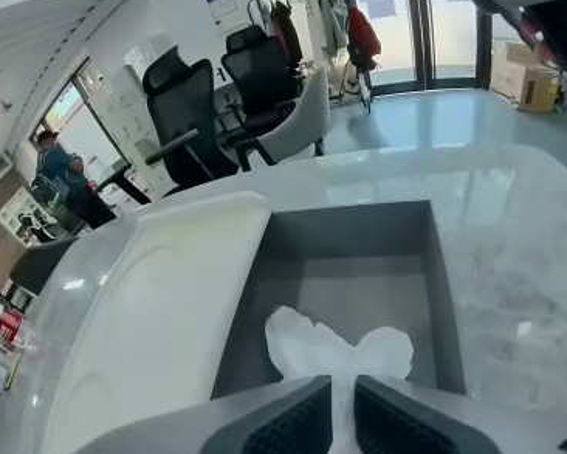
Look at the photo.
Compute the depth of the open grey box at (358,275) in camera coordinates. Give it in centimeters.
~17.0 centimetres.
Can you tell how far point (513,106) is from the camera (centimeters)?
~160.3 centimetres.
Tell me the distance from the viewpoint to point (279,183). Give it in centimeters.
~33.8 centimetres.
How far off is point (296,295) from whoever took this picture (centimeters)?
~18.1 centimetres.
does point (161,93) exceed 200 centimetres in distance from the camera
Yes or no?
No.
